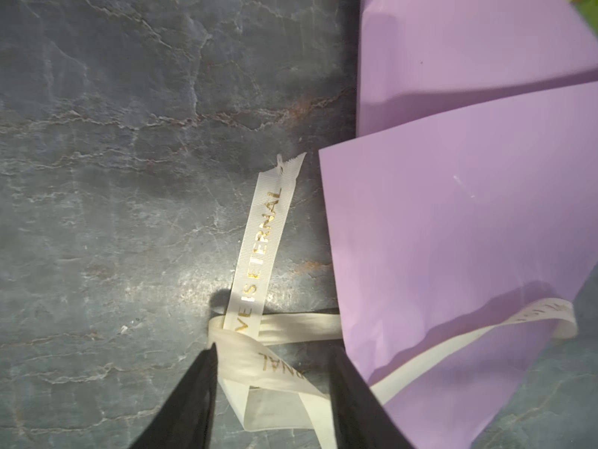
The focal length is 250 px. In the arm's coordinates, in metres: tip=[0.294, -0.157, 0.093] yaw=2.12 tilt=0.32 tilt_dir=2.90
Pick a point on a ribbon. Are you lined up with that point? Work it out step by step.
Ribbon: pixel (261, 240)
Where the gripper would land: (237, 270)
Gap right in the picture: about 0.017 m
Gap up in the picture: about 0.019 m
Picture right, in the arm's axes = (cos(yaw), sin(yaw)) = (cos(2.12), sin(2.12)) = (-0.522, 0.853)
Picture up, in the arm's axes = (-sin(yaw), cos(yaw)) = (-0.853, -0.522)
Move = gap right * picture right + gap up * picture up = 0.017 * (-0.522, 0.853) + 0.019 * (-0.853, -0.522) = (-0.025, 0.005) m
New position = tip + move = (0.294, -0.157) + (-0.025, 0.005) = (0.269, -0.152) m
Length of the move = sqrt((-0.025)^2 + 0.005^2) = 0.025 m
Lined up (within 0.02 m)? 0.025 >= 0.02, so no
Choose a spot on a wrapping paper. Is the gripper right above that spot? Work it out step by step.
Wrapping paper: pixel (467, 195)
Where the gripper would land: (237, 270)
Gap right in the picture: about 0.131 m
Gap up in the picture: about 0.049 m
Picture right, in the arm's axes = (cos(yaw), sin(yaw)) = (cos(2.12), sin(2.12)) = (-0.522, 0.853)
Picture up, in the arm's axes = (-sin(yaw), cos(yaw)) = (-0.853, -0.522)
Move = gap right * picture right + gap up * picture up = 0.131 * (-0.522, 0.853) + 0.049 * (-0.853, -0.522) = (-0.110, 0.086) m
New position = tip + move = (0.294, -0.157) + (-0.110, 0.086) = (0.184, -0.071) m
Length of the move = sqrt((-0.110)^2 + 0.086^2) = 0.140 m
Lined up (within 0.02 m)? 0.140 >= 0.02, so no
